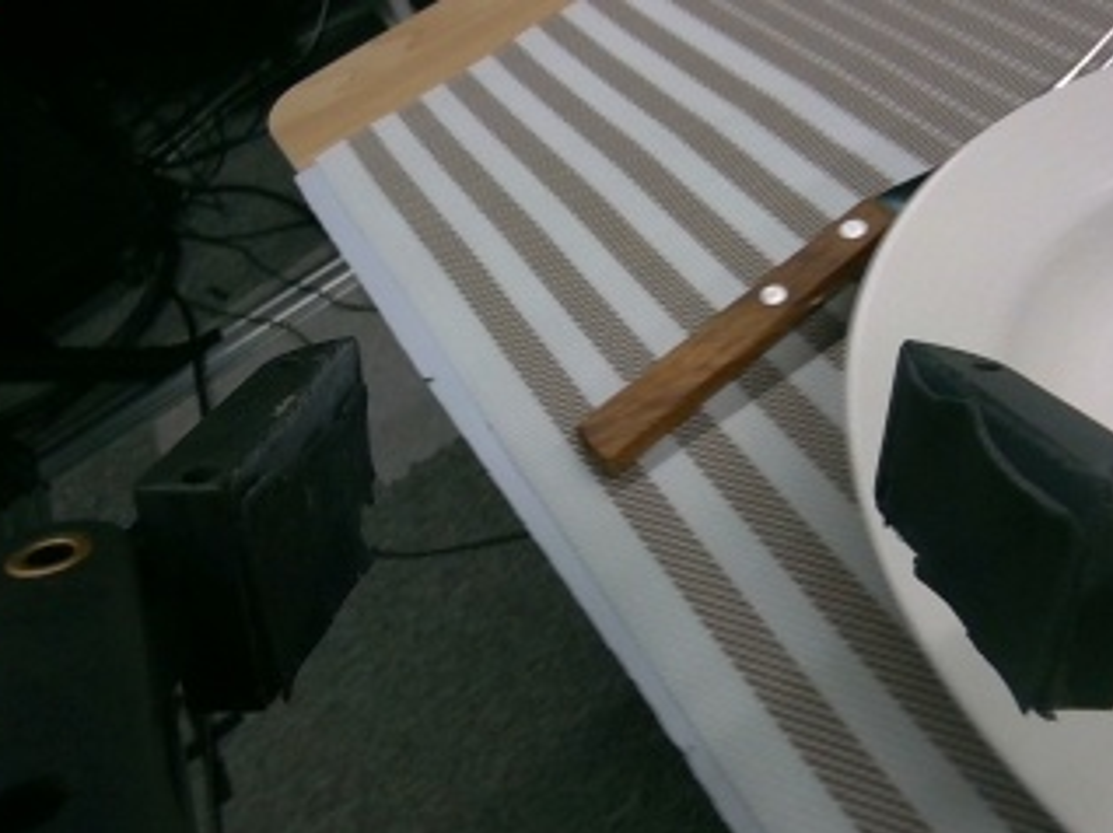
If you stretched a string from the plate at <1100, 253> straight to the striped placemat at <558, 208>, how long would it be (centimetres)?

15 cm

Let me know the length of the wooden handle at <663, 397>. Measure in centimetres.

10 cm

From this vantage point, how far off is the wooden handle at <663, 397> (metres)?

0.19 m

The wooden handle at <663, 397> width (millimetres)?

14 mm

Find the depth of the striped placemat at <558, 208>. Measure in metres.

0.25 m

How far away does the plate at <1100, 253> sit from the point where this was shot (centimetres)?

17 cm

